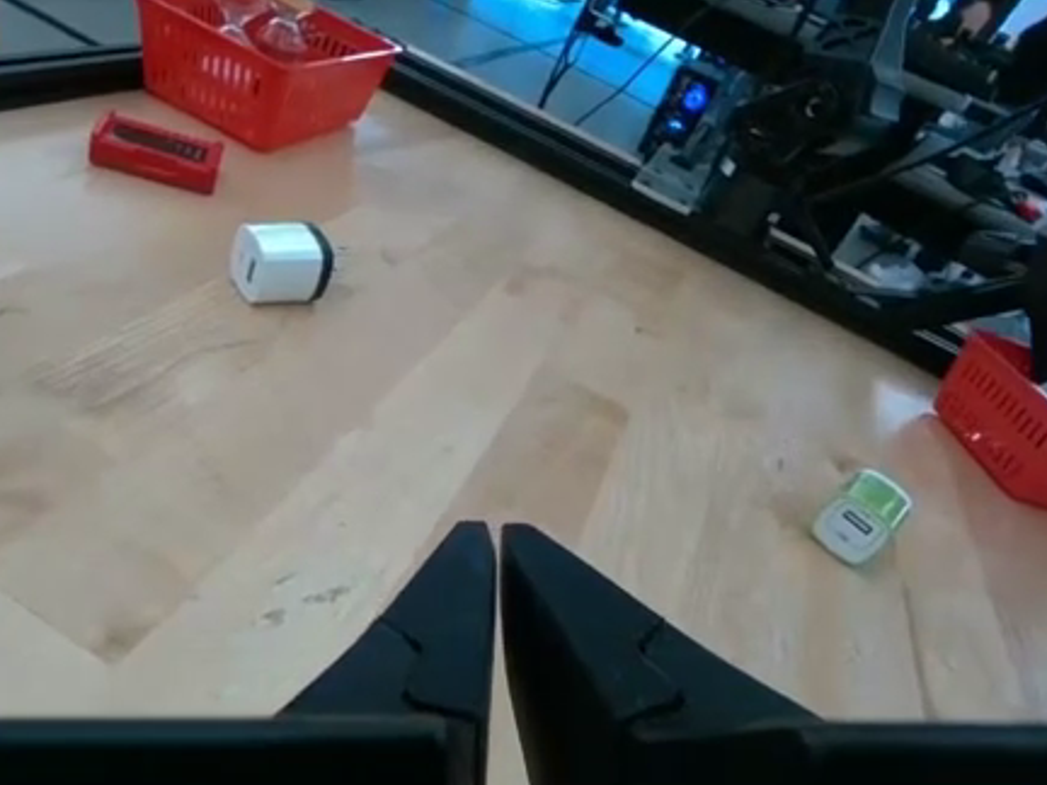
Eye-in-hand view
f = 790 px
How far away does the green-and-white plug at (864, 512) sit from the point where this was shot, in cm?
~33.2cm
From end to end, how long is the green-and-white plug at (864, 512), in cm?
~4.2cm
